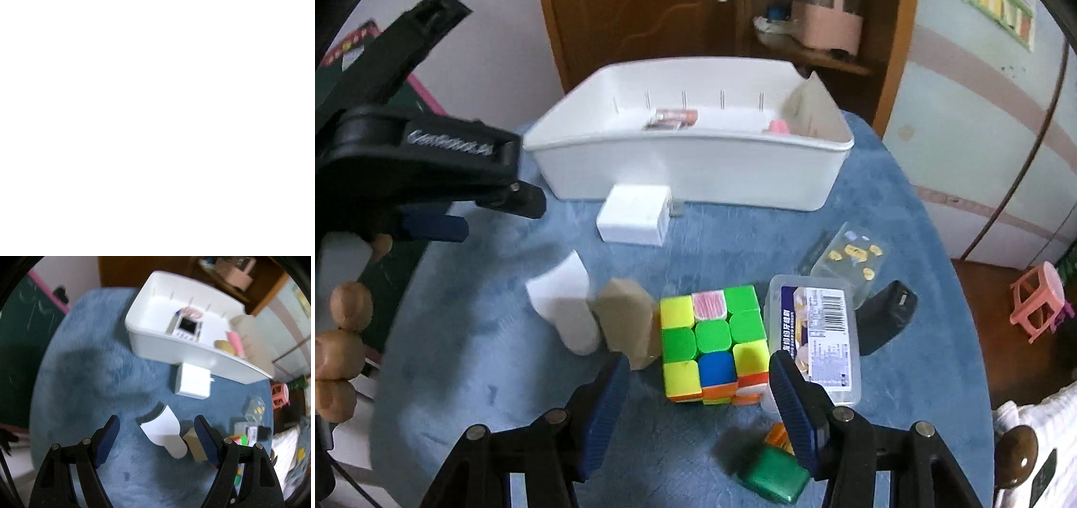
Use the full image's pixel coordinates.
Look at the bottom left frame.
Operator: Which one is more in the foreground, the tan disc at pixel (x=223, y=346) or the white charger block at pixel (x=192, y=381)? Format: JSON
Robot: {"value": "white charger block"}
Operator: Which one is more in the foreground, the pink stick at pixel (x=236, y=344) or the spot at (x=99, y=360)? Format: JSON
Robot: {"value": "spot at (x=99, y=360)"}
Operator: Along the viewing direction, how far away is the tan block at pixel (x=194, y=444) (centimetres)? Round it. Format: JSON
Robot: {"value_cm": 17}
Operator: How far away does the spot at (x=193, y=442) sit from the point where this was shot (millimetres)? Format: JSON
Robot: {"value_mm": 167}
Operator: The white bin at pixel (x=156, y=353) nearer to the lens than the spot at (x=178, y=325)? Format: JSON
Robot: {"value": true}
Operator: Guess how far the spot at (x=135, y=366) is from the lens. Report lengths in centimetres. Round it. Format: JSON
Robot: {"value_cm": 21}
